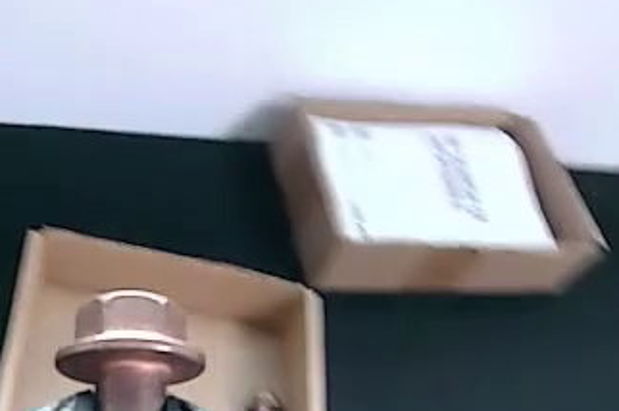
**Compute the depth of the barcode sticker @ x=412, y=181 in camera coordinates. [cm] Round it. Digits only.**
60

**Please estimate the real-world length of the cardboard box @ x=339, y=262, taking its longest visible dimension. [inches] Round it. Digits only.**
9

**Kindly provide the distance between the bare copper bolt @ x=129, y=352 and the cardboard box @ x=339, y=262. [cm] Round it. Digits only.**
43

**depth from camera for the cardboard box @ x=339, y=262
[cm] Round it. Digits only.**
55

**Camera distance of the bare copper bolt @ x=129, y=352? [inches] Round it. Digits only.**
5

